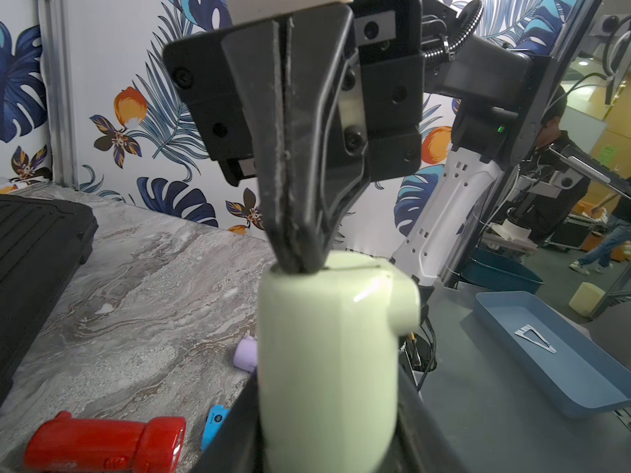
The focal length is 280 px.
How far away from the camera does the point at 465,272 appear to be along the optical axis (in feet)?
2.583

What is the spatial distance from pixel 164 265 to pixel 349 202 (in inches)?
20.17

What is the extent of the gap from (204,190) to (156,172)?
12.5 cm

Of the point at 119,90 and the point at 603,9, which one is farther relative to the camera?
the point at 119,90

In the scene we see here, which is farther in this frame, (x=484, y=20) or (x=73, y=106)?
(x=73, y=106)

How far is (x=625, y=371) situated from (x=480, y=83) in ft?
2.098

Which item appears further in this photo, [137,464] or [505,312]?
[505,312]

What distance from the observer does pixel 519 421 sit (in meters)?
0.446

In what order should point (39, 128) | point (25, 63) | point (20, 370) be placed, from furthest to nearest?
point (39, 128)
point (25, 63)
point (20, 370)

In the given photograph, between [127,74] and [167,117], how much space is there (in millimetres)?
110

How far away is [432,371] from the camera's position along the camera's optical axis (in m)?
0.489

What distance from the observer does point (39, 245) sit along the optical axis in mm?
386

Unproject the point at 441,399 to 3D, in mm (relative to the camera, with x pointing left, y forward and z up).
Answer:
(-203, 446, -243)

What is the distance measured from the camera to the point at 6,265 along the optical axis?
34.5 centimetres

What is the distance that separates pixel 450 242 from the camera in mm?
420

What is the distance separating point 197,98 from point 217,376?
14.26 inches

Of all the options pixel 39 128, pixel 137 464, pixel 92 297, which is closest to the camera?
pixel 137 464

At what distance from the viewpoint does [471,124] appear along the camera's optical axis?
34.4 cm

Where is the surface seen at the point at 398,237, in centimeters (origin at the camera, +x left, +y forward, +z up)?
(-23.3, 76.4, 0.0)

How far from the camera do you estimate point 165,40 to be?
1.960ft

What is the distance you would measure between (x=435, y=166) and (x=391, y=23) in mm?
619

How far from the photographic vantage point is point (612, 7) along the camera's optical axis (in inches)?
18.52

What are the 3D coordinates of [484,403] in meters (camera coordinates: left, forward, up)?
(-0.283, 0.461, -0.259)
